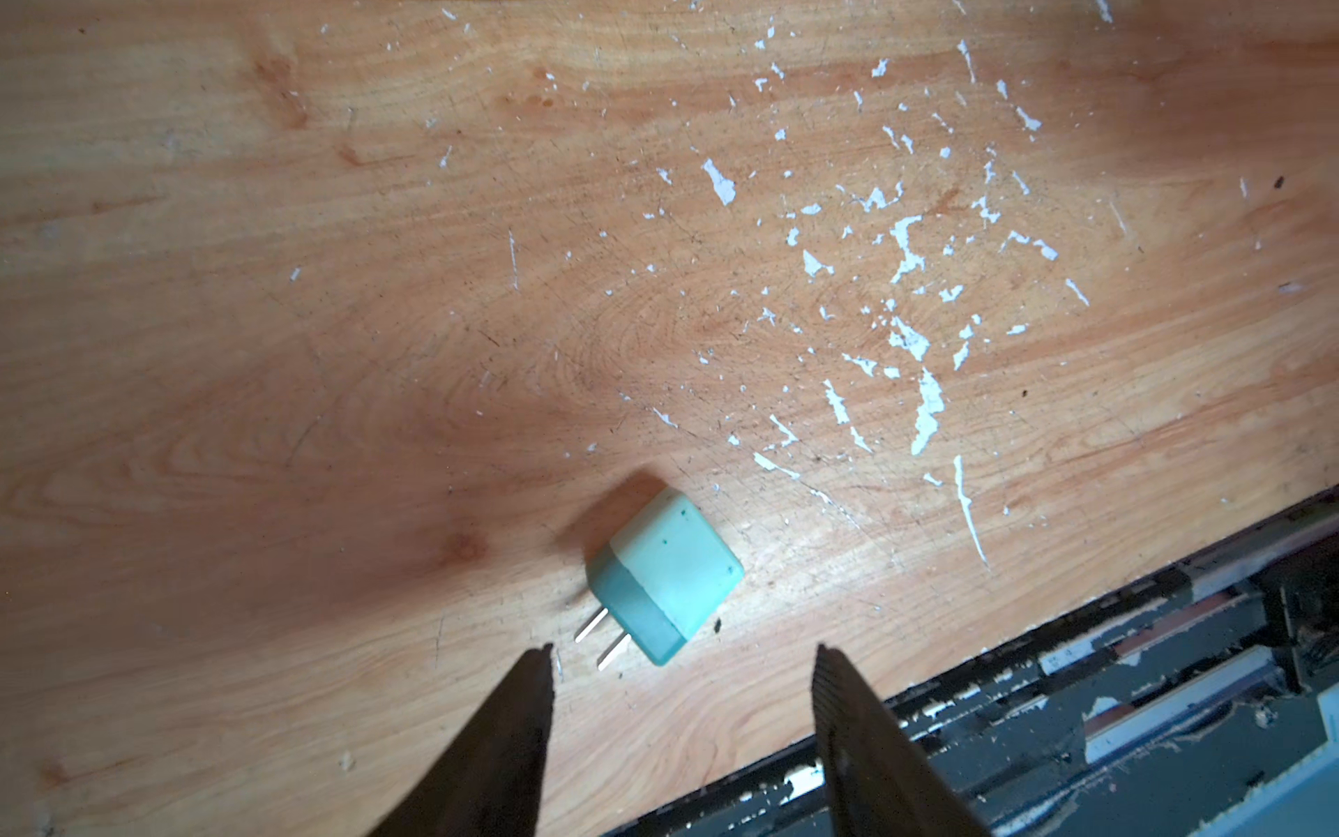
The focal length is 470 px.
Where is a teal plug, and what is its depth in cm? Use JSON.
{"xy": [667, 570], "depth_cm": 16.5}
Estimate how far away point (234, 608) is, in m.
0.157
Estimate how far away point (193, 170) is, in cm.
16.0
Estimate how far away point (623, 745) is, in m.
0.185
